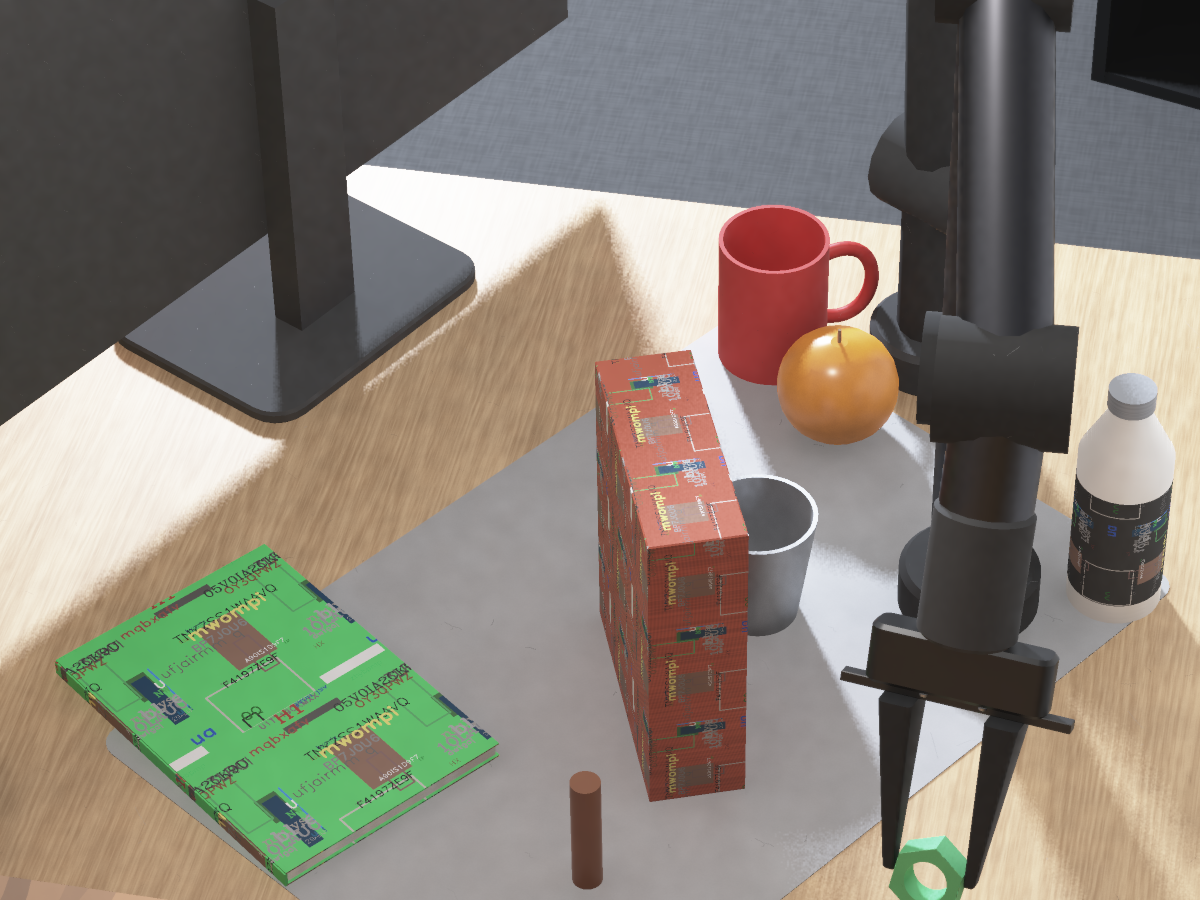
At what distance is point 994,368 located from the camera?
6.781 ft

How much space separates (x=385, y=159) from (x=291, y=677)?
1792 millimetres

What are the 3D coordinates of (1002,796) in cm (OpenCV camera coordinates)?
(22.4, 19.3, 216.4)

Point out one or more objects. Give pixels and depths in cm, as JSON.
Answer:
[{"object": "nut", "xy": [935, 855], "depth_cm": 218.0}, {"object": "mug", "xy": [778, 286], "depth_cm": 259.8}]

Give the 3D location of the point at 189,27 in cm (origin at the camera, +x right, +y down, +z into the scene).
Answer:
(-26.3, -27.1, 249.4)

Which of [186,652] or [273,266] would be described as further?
[273,266]

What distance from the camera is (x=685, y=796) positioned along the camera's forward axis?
2363 mm

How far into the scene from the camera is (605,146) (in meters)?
4.176

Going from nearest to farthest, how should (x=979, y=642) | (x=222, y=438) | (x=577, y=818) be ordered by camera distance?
(x=979, y=642)
(x=577, y=818)
(x=222, y=438)

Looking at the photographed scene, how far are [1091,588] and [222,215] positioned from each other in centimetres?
63.2

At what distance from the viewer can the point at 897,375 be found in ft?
8.490

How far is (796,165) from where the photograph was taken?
4.146m

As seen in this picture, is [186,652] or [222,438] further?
[222,438]

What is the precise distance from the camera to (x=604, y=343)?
2.692 meters

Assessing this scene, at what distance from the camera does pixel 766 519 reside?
8.131ft

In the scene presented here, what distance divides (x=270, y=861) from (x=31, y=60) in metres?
0.512

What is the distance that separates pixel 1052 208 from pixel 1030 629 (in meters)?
0.441

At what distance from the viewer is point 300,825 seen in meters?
2.336
